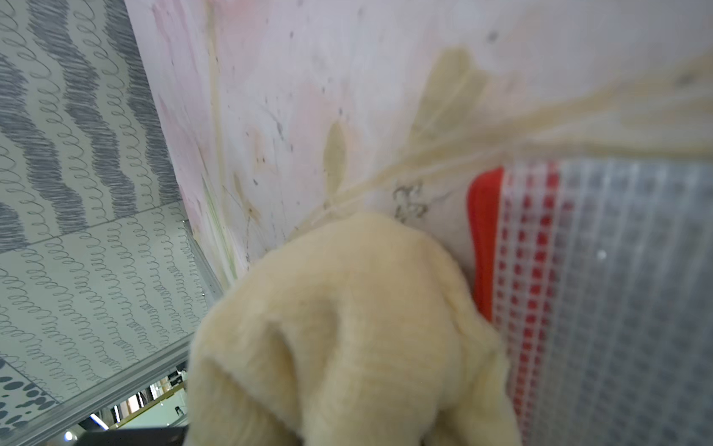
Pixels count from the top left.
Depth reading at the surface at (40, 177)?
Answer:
33.4 cm
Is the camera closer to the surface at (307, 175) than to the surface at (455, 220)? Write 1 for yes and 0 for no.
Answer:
0
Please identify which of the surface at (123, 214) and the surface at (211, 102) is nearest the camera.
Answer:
the surface at (211, 102)
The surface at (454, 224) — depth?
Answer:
6.7 cm
